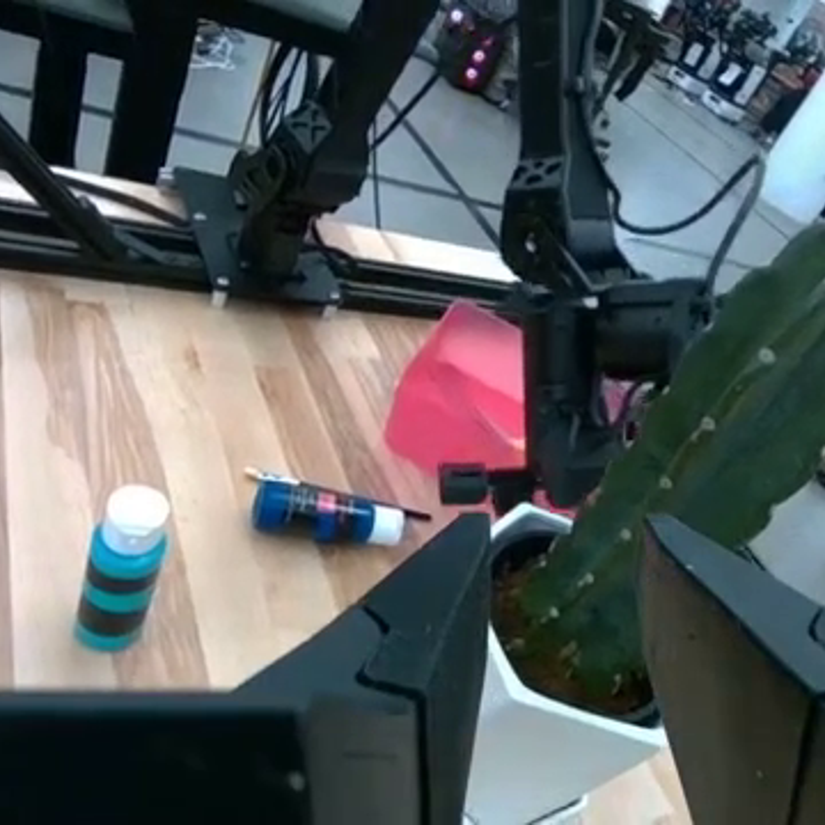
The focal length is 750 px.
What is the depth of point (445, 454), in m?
0.616
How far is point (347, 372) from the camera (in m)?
0.676
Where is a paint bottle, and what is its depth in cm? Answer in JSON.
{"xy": [131, 537], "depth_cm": 35.3}
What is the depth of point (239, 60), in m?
3.464
